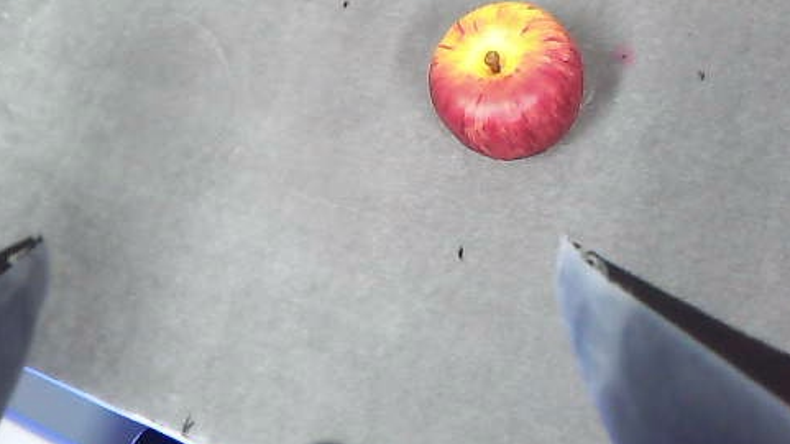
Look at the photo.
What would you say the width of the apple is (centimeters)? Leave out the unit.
7.2

